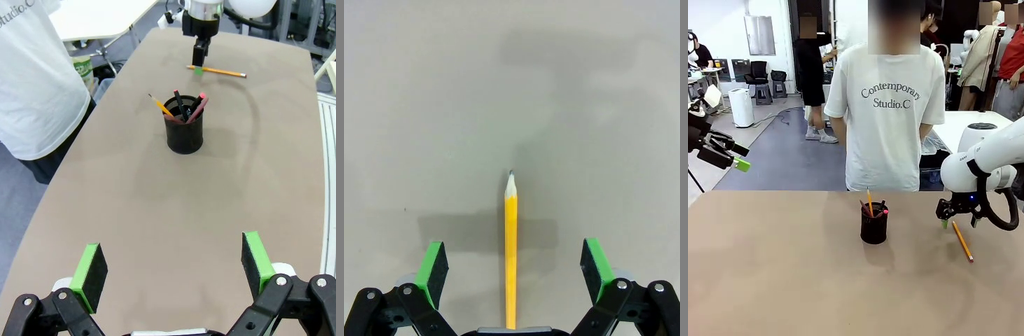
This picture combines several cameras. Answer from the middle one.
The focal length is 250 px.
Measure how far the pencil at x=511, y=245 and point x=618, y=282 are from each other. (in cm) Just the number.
8.0
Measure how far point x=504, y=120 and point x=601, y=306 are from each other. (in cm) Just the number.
10.7
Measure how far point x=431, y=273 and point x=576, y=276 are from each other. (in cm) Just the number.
11.2
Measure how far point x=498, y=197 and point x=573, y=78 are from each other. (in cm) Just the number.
8.4
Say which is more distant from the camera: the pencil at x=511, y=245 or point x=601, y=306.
pencil at x=511, y=245
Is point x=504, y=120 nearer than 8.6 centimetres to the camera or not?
Nope
